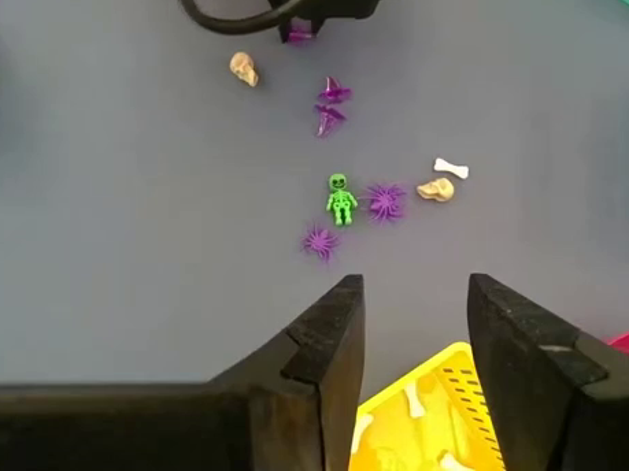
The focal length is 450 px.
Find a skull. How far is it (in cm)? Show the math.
Location: (241, 60)
Opposite edges: (232, 56), (257, 80)
Size in the image = sqrt((257 - 232)^2 + (80 - 56)^2) = 35 px
Real size ≈ 2.3 cm
Distance from the camera = focal length * real size / size in the image = 450 * 2.3 / 35 = 29.6 cm
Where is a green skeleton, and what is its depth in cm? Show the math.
Location: (341, 201)
Opposite edges: (341, 174), (341, 225)
Size in the image = 225 - 174 = 51 px
Real size ≈ 3.4 cm
Distance from the camera = focal length * real size / size in the image = 450 * 3.4 / 51 = 30.0 cm
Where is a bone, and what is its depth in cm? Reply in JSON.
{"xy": [441, 164], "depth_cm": 32.0}
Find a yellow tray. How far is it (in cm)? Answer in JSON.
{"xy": [424, 425], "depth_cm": 28.7}
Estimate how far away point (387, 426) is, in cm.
28.4
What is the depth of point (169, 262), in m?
0.29
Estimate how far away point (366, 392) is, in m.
0.29
